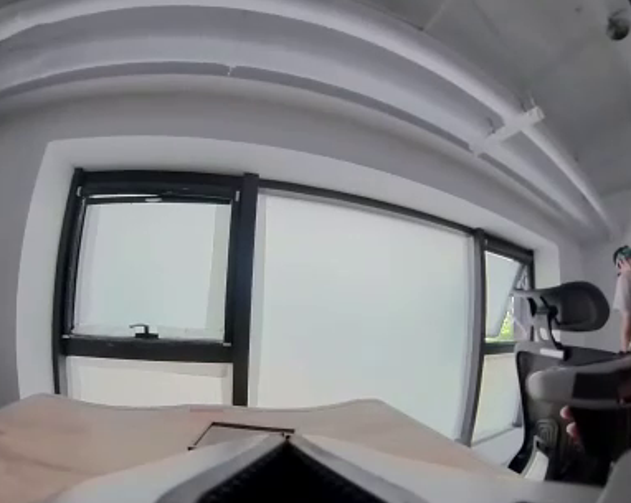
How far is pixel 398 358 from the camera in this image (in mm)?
1454

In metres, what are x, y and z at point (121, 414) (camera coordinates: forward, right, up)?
(0.525, -0.608, -0.486)

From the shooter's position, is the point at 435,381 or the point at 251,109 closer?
the point at 251,109

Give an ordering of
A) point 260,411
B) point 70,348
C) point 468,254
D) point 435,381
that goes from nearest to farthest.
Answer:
point 260,411 → point 70,348 → point 435,381 → point 468,254

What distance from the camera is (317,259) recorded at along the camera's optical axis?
141.5cm

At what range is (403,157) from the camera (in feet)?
4.366

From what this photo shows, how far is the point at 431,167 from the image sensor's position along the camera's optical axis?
1397 mm

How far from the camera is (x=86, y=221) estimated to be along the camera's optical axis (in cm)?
101.7

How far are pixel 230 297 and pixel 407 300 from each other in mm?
1099

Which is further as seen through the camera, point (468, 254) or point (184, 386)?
point (468, 254)

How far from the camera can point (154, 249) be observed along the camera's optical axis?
1115 millimetres

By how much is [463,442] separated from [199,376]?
2.020 meters

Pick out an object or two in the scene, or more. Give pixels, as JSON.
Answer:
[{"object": "box", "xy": [241, 431]}]

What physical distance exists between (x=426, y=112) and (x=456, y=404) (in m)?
1.912

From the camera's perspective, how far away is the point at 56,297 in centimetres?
80.5

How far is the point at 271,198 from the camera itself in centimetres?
140.9

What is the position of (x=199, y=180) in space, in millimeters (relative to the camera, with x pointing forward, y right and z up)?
(1225, -586, 389)

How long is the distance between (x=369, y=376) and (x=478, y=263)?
1.229 meters
